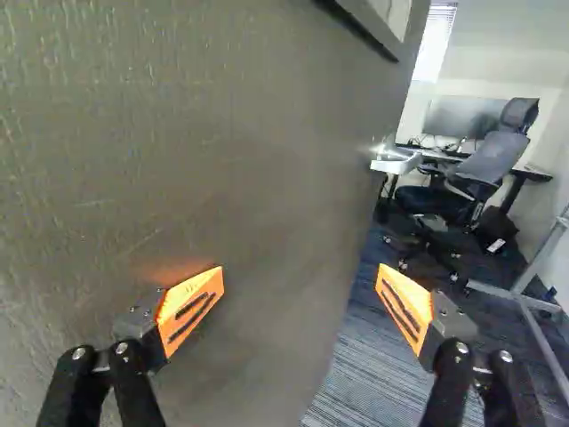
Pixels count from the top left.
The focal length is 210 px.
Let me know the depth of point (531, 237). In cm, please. Approx. 177.5 cm.
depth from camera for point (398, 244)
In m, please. Approx. 1.960 m.
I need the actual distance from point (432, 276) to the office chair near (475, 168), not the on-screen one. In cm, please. Approx. 83.4 cm.
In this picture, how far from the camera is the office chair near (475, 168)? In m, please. Approx. 1.489 m.
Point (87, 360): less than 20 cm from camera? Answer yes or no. Yes.
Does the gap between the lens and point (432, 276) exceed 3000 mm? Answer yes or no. No.
